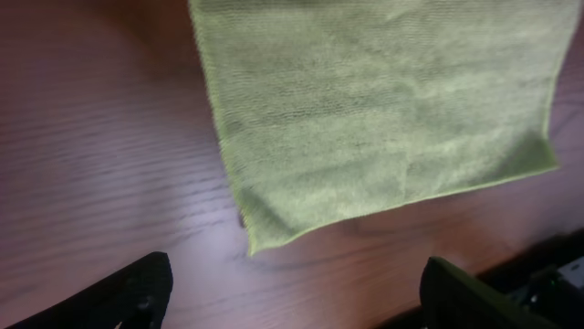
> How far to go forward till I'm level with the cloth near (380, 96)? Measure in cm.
approximately 14.5 centimeters
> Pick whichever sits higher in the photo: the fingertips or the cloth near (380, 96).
the cloth near (380, 96)
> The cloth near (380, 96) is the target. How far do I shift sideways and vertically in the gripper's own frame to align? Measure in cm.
right: 6.3 centimeters, up: 2.2 centimeters
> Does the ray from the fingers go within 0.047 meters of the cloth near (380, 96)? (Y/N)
N
